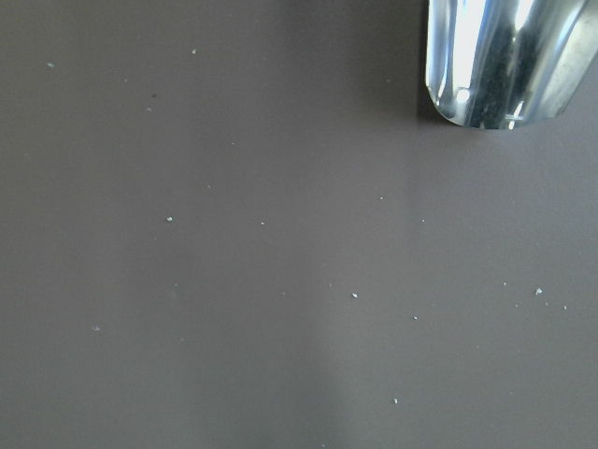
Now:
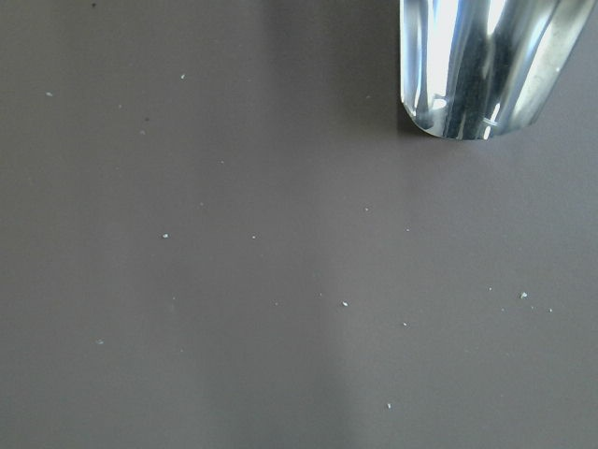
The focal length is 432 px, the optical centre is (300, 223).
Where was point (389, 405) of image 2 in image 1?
[395, 400]
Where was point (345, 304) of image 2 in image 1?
[355, 296]
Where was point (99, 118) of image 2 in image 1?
[103, 92]
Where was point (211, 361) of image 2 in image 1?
[213, 351]
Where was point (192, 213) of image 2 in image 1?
[198, 196]
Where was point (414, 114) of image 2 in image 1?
[437, 103]
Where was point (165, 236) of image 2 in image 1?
[170, 219]
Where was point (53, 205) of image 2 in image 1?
[51, 182]
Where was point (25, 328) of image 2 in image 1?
[17, 312]
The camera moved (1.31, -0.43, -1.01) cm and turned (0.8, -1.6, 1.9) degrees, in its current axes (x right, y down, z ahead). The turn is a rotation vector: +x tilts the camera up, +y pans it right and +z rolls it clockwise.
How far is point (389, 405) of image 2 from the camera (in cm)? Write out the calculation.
Match in image 1: (395, 400)
Lens distortion: small
Without the rotation = (395, 400) rotated by (-0.8, 1.6, -1.9) degrees = (414, 405)
Parallax in x = 414 - 389 = 25 px
Pixels from centre = 414 - 300 = 114 px
Depth = (focal length * move right - pixels from centre * move ahead) / parallax = (432 * 1.31 - 114 * (-1.01)) / 25 = (565.92 - (-115.14)) / 25 = 681.06 / 25 = 27.2 cm
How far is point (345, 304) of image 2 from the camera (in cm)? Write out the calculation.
Match in image 1: (355, 296)
Lens distortion: small
Without the rotation = (355, 296) rotated by (-0.8, 1.6, -1.9) degrees = (370, 300)
Parallax in x = 370 - 345 = 25 px
Pixels from centre = 370 - 300 = 70 px
Depth = (focal length * move right - pixels from centre * move ahead) / parallax = (432 * 1.31 - 70 * (-1.01)) / 25 = (565.92 - (-70.7)) / 25 = 636.62 / 25 = 25.5 cm
